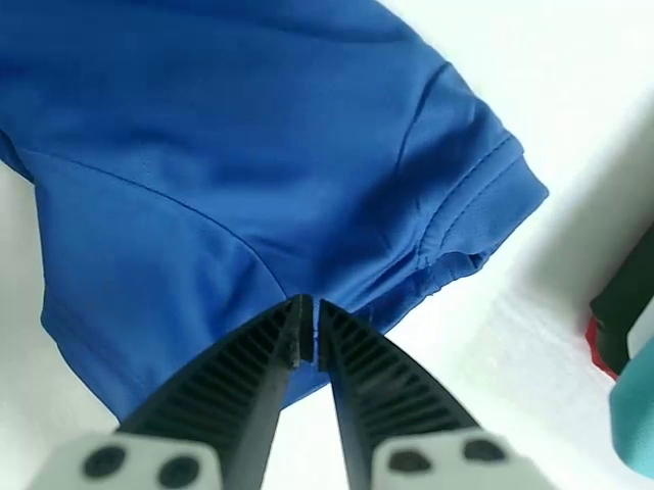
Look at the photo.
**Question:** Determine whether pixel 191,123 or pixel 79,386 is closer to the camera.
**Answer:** Pixel 191,123.

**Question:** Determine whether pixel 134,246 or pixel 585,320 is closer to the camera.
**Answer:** Pixel 134,246.

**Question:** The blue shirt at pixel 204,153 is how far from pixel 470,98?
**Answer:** 10 cm.

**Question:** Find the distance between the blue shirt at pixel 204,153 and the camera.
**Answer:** 18 cm.

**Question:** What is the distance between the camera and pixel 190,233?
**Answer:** 18 cm.

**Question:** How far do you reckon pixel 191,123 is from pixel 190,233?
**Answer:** 4 cm.

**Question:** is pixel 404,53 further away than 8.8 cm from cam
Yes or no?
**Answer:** Yes.

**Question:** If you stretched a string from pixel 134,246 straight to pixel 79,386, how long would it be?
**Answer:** 8 cm.

